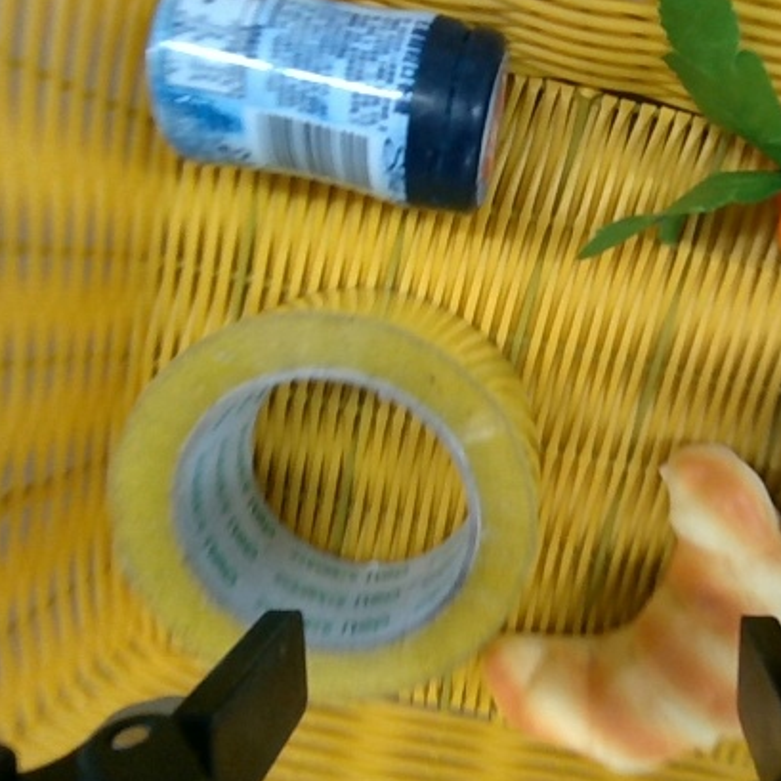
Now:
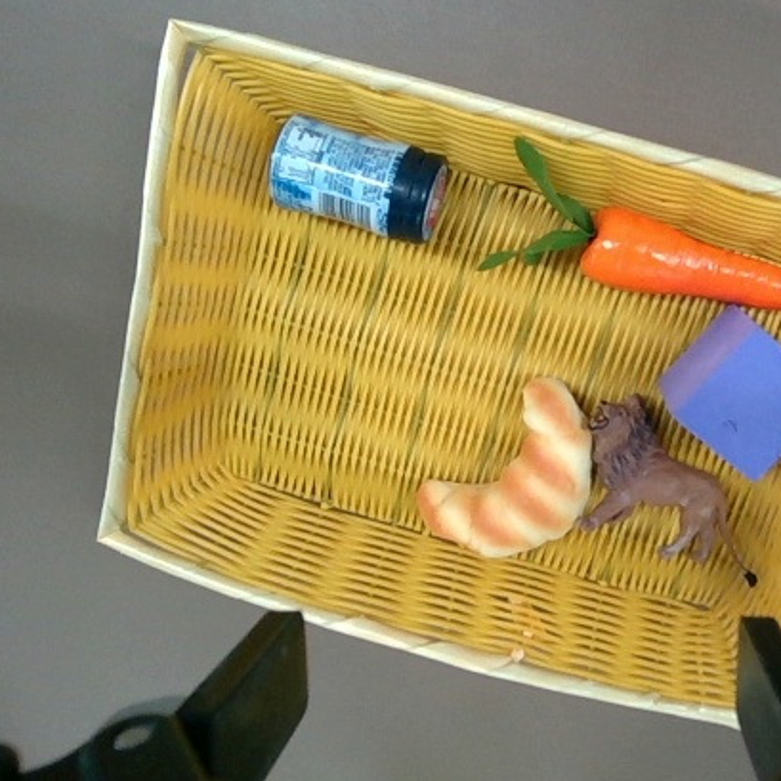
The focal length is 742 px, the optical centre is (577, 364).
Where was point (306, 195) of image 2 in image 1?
[233, 123]
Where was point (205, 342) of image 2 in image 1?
[79, 431]
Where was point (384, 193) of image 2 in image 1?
[396, 105]
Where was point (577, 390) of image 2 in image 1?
[754, 463]
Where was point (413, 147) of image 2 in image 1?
[444, 18]
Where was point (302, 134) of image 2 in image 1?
out of view
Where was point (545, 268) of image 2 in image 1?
[692, 247]
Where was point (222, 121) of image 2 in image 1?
out of view
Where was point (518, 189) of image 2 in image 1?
[638, 105]
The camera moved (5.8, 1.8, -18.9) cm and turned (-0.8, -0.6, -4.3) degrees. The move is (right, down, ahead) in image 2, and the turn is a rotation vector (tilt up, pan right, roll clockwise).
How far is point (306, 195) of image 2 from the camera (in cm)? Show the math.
In image 1: (233, 123)
Lens distortion: small
Corrected for the turn = (233, 123) rotated by (0.8, 0.6, 4.3) degrees = (260, 88)
Disparity in y = 88 - 195 = -107 px
Pixels from centre = 88 - 364 = -276 px
Depth = (focal length * move down - pixels from centre * move ahead) / disparity = (742 * 1.8 - (-276) * (-18.9)) / (-107) = (1335.6 - 5216.4) / (-107) = -3880.8 / (-107) = 36.3 cm
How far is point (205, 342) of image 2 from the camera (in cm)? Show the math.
In image 1: (79, 431)
Lens distortion: small
Corrected for the turn = (79, 431) rotated by (0.8, 0.6, 4.3) degrees = (87, 383)
Disparity in x = 87 - 205 = -118 px
Pixels from centre = 87 - 577 = -490 px
Depth = (focal length * move right - pixels from centre * move ahead) / disparity = (742 * 5.8 - (-490) * (-18.9)) / (-118) = (4303.6 - 9261) / (-118) = -4957.4 / (-118) = 42.0 cm
